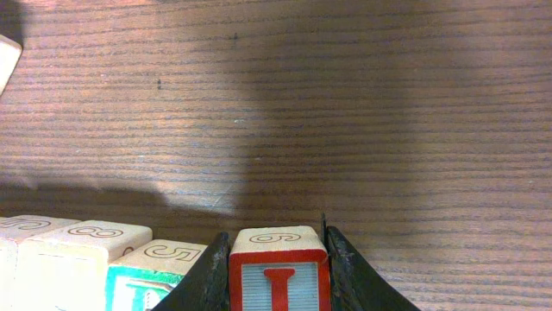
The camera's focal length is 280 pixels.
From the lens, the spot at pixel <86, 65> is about 12.3 cm away.
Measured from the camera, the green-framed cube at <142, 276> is 8.7 cm away.
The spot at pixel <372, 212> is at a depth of 11.2 cm.
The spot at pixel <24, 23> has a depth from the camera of 12.6 cm.
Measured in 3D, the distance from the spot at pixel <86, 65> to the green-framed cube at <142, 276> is 9.5 cm.
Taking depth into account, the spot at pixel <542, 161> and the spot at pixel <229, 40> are 13.4 cm apart.
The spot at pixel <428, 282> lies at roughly 10.9 cm from the camera.
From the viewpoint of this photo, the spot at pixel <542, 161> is 10.8 cm away.
